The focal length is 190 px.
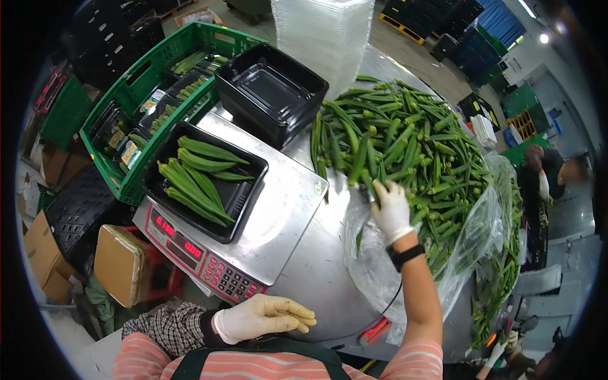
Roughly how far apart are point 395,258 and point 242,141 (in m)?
0.382

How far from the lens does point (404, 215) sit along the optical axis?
0.371 meters

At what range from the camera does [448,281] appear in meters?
0.447

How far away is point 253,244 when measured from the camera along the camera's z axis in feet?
0.998

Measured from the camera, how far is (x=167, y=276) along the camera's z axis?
777 mm

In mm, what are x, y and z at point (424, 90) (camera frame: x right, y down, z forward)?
(534, -474, 708)

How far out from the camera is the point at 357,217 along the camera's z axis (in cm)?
46.7

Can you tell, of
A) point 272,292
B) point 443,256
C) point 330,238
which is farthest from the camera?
point 443,256

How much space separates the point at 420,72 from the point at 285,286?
2.928 m

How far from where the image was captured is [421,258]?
0.318m

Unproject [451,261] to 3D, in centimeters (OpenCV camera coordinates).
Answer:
(42.3, 21.0, 44.5)

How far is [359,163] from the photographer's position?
1.419 ft

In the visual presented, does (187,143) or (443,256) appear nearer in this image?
(187,143)

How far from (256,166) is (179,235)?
0.209 meters

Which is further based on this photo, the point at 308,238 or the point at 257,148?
the point at 308,238

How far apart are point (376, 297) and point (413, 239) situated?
18.8cm

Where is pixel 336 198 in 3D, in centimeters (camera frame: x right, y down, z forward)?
(6.4, 1.7, 47.9)

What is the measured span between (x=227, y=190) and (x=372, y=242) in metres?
0.362

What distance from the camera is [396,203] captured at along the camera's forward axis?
0.373 m

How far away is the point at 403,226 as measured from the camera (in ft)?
1.169

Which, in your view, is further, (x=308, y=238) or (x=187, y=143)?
(x=308, y=238)

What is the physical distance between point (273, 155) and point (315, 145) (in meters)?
0.157

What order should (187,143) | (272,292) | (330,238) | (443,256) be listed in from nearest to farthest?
(187,143) → (272,292) → (330,238) → (443,256)
